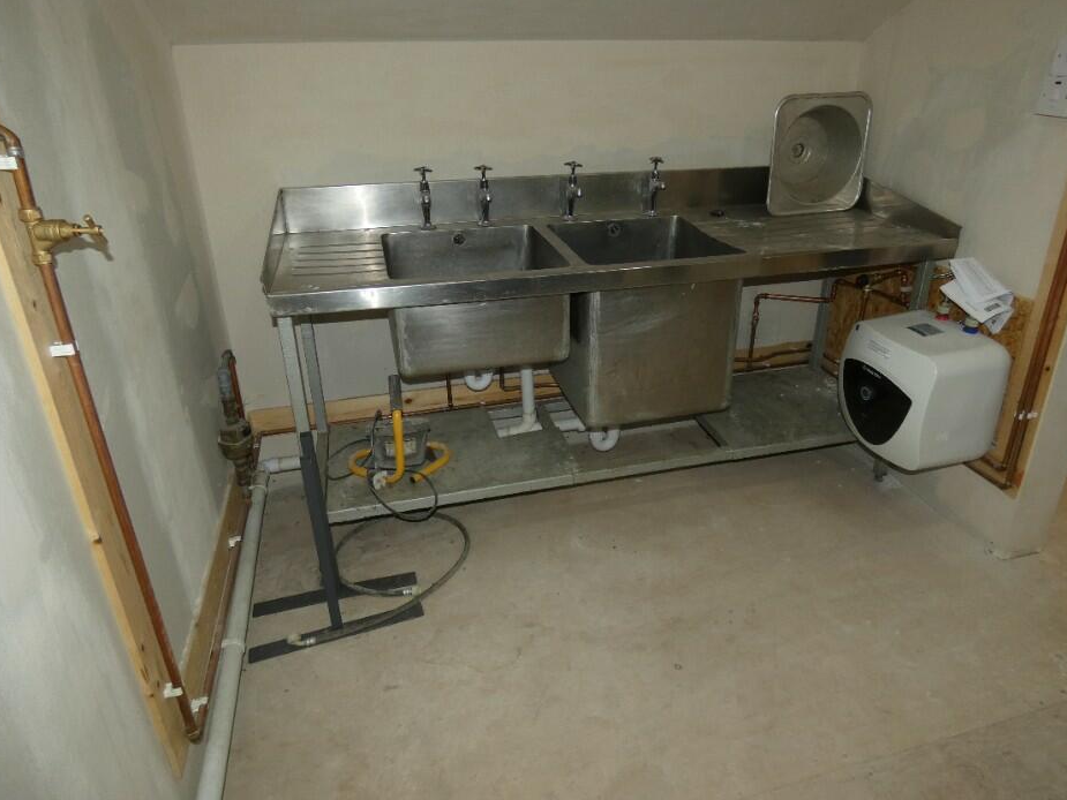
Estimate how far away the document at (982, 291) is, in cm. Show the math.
Endpoints: (947, 262), (1012, 315)
Physical span ≈ 24.9 cm
Apparent span = √((1012 - 947)² + (315 - 262)²) = 84 px
Focal length ≈ 680 px
Distance = focal length × physical span / apparent span = 680 × 24.9 / 84 = 201.6 cm
